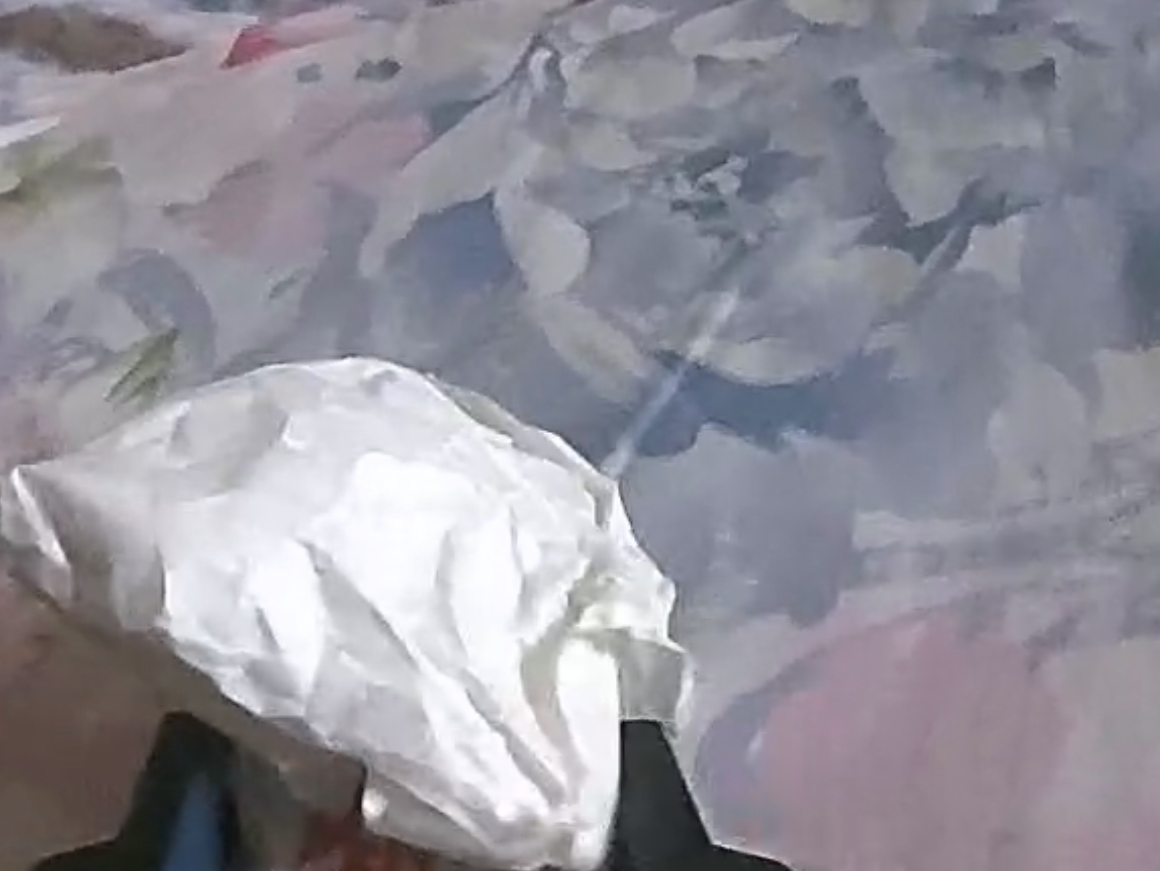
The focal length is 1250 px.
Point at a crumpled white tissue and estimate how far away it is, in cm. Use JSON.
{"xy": [354, 603], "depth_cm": 9.9}
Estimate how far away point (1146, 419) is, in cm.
13.6
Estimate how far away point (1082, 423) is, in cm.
14.0
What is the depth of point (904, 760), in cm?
12.3
